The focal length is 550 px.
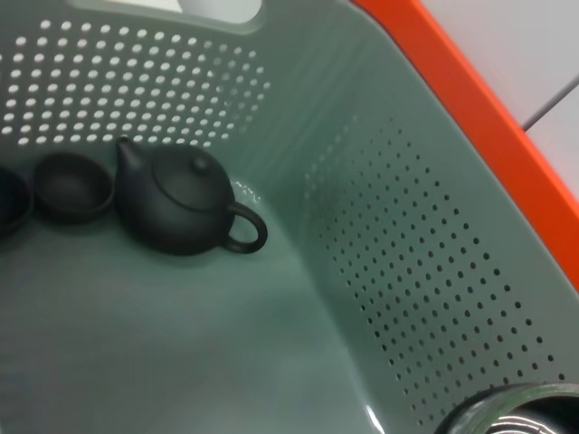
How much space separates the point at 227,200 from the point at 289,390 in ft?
0.447

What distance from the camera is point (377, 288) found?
1.274 ft

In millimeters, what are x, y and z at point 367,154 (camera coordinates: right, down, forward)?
(50, -46, 379)

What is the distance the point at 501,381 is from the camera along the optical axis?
1.049ft

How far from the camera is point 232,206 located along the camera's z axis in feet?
1.246

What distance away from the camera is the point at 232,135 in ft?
1.372

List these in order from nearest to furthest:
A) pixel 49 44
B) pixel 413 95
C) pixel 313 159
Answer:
pixel 49 44 → pixel 413 95 → pixel 313 159

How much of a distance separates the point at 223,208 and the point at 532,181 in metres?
0.191

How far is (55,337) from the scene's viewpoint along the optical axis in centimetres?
32.1

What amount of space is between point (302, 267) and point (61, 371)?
7.72 inches

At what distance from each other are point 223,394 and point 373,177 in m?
0.174

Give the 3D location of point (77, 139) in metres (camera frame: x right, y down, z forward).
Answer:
(-0.142, -0.052, 0.361)

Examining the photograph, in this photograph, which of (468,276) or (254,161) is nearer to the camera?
(468,276)

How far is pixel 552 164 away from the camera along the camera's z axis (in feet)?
1.002

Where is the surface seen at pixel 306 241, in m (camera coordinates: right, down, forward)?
(0.009, 0.018, 0.441)

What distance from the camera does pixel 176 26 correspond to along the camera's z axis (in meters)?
0.314

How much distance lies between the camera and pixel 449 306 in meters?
0.343

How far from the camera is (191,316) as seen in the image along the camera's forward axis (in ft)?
1.220

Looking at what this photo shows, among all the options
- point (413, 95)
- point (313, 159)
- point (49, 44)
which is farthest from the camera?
point (313, 159)

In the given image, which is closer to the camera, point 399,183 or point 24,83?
point 24,83

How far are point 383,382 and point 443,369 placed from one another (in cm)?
5.7

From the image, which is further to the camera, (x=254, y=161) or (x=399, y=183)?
(x=254, y=161)

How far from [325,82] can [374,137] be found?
2.10 inches
